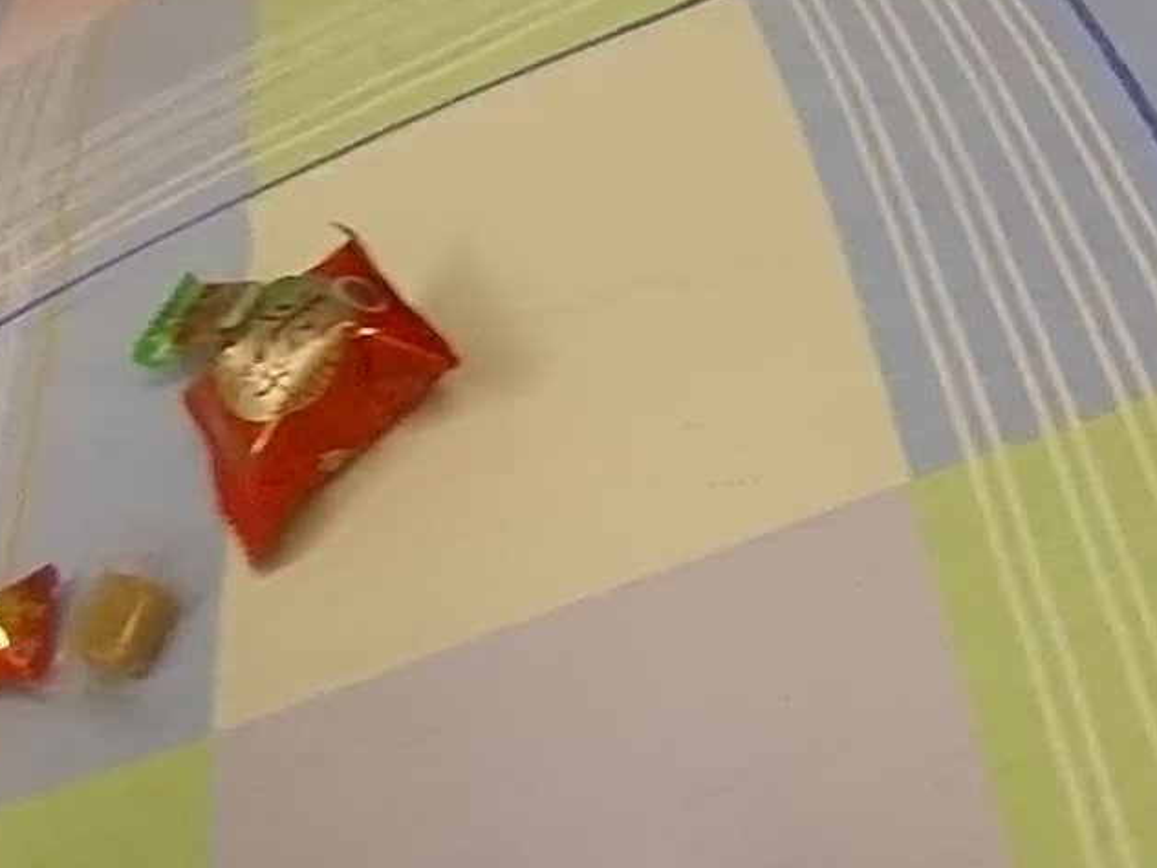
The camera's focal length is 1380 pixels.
Query: Relative to the larger red packet at (326, 356), is steering to the left a move toward or away from it?
1) away from
2) toward
Result: 2
Query: If the image were mistakenly rotated a full 360 degrees, which side of centre would the larger red packet at (326, 356) land on, right or left?
1) left
2) right
Result: 1
